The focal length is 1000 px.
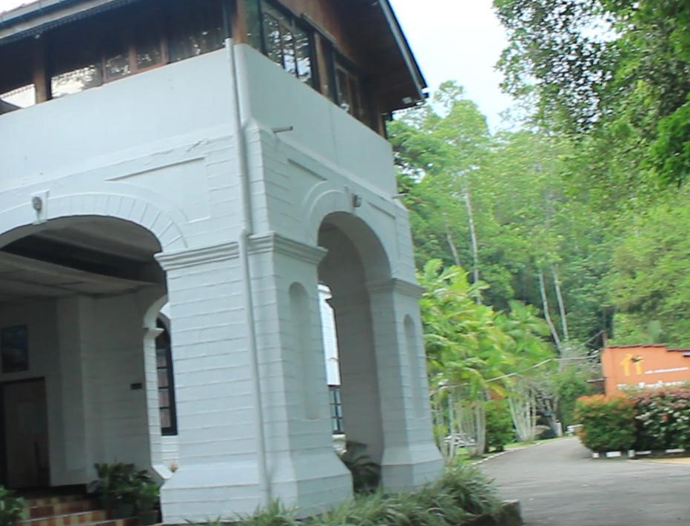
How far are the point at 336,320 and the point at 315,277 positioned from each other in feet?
8.47

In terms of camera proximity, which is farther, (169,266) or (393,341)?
(393,341)

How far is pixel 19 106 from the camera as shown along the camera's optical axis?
11.1 metres

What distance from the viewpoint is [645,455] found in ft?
73.6

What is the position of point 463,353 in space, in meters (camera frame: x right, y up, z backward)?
(3.01, -2.30, -25.75)

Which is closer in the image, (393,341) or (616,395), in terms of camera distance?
(393,341)

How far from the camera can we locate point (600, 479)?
711 inches

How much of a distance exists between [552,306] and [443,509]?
38.4 meters

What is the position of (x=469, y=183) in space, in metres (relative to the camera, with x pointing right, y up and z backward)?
(5.42, 3.46, -43.99)

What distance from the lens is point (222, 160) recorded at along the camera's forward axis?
9.80 metres

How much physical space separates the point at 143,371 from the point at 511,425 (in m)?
19.6

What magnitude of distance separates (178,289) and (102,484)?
5389 millimetres

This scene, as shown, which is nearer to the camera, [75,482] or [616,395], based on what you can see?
[75,482]

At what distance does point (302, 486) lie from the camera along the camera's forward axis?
361 inches

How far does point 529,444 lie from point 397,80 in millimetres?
21575

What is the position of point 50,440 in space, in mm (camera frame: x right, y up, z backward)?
(-4251, -2567, -14471)

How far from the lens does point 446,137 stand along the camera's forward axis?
4471 cm

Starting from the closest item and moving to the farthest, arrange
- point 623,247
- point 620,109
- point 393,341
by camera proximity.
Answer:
point 393,341, point 620,109, point 623,247

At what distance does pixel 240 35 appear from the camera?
10.00m

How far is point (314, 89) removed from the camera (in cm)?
1183

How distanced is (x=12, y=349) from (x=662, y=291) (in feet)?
77.4

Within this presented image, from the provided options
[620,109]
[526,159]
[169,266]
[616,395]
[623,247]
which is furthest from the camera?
[526,159]

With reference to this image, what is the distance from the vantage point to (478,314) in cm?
2758
